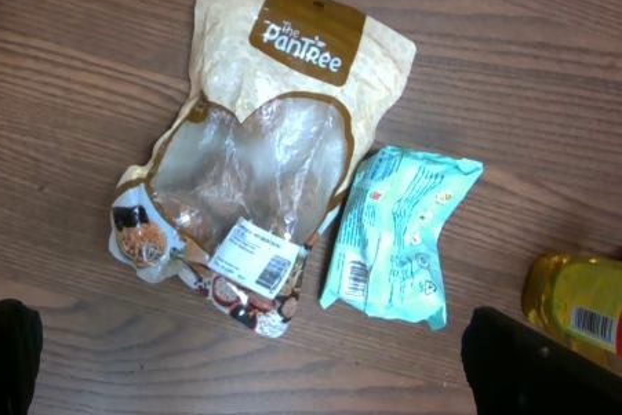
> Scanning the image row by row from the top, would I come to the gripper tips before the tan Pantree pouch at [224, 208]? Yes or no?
No
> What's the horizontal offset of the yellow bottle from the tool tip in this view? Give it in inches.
Right 8.6 inches
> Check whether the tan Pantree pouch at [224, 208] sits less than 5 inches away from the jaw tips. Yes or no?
No
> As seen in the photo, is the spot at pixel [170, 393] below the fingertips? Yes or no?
Yes
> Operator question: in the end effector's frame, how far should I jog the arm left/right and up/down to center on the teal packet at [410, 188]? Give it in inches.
Right 4.1 inches and down 2.6 inches
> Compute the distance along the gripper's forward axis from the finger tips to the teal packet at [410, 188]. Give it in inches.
7.2 inches
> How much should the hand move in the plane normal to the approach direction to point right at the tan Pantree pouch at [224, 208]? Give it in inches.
Left 0.6 inches and down 2.9 inches
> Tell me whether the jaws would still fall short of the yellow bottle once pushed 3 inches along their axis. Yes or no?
Yes
